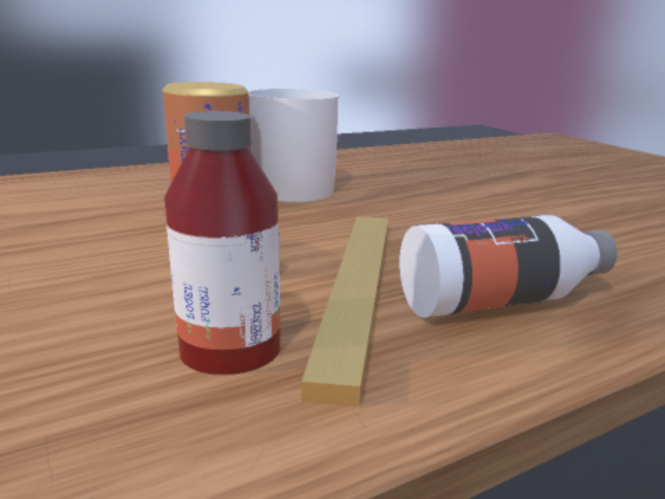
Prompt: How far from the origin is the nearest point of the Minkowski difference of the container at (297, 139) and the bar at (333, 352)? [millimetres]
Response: 94 millimeters.

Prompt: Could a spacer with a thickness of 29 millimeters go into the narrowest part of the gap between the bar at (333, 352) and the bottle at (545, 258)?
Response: No.

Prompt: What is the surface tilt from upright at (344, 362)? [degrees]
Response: 90°.

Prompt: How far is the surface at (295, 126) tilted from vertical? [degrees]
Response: 0°.

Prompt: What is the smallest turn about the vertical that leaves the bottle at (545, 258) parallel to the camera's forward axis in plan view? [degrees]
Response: 72°.

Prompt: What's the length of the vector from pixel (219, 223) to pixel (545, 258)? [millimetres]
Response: 200 millimeters.

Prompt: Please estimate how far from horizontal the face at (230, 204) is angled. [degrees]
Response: 61°.

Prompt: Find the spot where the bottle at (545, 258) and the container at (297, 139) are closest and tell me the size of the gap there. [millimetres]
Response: 231 millimeters.

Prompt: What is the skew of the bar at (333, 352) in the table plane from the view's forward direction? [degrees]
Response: 7°.

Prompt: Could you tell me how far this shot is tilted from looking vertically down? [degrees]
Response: 70°.

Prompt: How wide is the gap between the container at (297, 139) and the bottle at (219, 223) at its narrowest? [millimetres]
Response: 264 millimeters.

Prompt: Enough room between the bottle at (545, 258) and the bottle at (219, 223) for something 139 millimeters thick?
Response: No.

